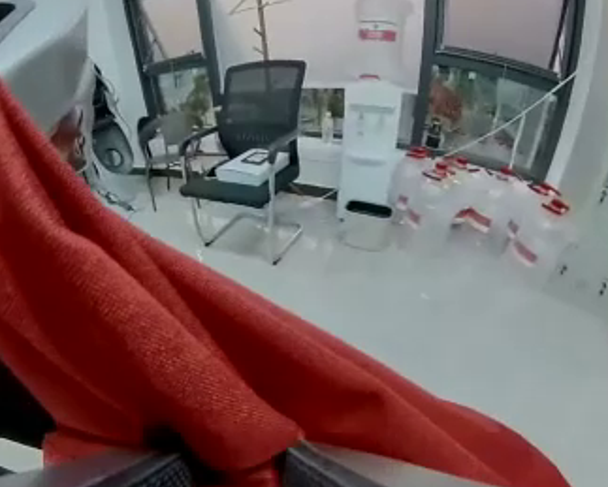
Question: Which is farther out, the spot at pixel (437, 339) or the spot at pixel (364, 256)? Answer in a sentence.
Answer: Measured from the camera, the farther of the spot at pixel (437, 339) and the spot at pixel (364, 256) is the spot at pixel (364, 256).

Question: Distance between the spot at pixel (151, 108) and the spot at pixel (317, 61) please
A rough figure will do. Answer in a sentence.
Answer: The vector from the spot at pixel (151, 108) to the spot at pixel (317, 61) has a length of 164 centimetres.

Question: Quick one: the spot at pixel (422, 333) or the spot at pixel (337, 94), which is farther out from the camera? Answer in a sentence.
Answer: Given the spot at pixel (337, 94) and the spot at pixel (422, 333), the farther one from the lens is the spot at pixel (337, 94).

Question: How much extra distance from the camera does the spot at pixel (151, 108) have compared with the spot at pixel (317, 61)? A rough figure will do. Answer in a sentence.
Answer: How much farther the spot at pixel (151, 108) is than the spot at pixel (317, 61) from the camera: 61 centimetres.

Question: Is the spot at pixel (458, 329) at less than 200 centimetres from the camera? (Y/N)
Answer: Y.

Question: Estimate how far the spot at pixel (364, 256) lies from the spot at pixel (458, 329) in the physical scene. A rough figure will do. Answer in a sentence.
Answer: The distance separating the spot at pixel (458, 329) and the spot at pixel (364, 256) is roughly 61 centimetres.

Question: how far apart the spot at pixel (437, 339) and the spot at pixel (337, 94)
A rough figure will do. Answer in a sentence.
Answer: The distance of the spot at pixel (437, 339) from the spot at pixel (337, 94) is about 167 centimetres.

